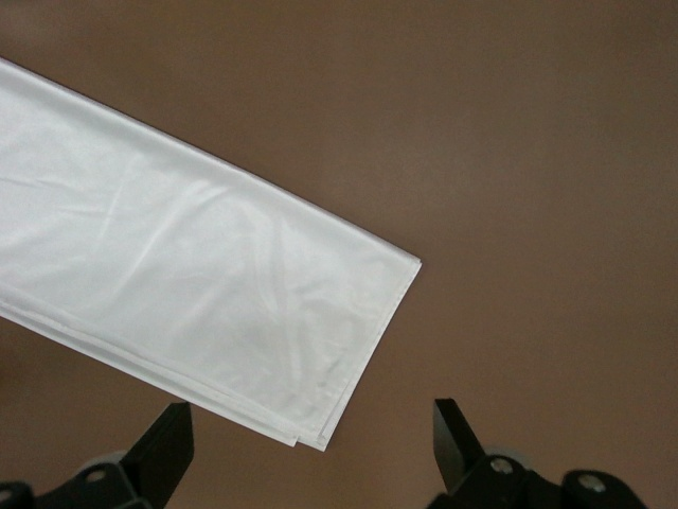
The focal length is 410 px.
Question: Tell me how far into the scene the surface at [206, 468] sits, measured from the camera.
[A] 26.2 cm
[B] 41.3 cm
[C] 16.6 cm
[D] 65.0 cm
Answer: D

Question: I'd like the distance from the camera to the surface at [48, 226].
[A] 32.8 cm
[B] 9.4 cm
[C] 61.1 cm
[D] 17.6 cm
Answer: C

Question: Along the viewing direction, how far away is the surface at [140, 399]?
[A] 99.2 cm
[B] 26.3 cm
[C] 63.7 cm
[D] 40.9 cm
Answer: C

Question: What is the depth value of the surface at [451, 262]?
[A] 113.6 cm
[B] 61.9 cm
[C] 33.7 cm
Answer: B

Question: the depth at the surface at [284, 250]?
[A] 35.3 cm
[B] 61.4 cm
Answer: B

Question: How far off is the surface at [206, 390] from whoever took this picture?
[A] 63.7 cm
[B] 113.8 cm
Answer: A

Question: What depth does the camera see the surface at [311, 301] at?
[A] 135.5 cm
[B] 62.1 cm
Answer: B

